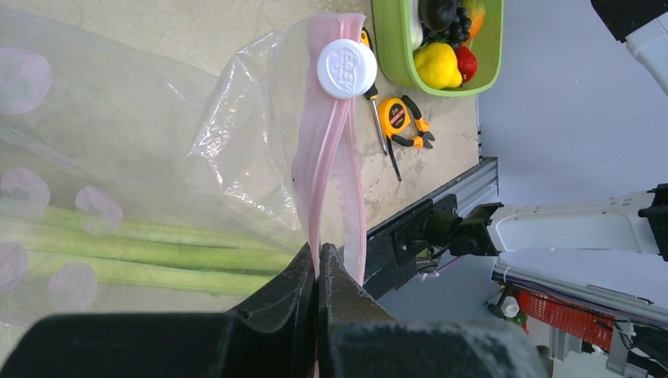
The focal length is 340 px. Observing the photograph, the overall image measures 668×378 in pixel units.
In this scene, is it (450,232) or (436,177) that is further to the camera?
(436,177)

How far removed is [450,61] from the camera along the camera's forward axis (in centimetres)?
53.2

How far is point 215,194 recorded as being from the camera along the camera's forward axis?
1.224 feet

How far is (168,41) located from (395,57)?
0.948ft

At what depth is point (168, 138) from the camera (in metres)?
0.344

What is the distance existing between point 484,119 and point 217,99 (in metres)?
0.648

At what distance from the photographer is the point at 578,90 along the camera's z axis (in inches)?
25.38

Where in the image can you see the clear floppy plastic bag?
(142, 134)

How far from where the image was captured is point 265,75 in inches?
16.04

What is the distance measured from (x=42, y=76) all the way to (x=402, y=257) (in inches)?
21.11

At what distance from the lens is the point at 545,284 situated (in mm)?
805

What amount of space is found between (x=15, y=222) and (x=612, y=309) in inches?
38.61

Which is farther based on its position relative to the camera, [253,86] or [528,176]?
[528,176]

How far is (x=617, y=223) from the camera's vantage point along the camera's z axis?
0.383 m

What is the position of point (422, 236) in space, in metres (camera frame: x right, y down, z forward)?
(0.156, 0.086, 0.632)

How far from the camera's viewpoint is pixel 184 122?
0.354m

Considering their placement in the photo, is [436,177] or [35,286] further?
[436,177]

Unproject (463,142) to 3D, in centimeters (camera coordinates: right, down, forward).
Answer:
(26.6, -10.3, 72.2)
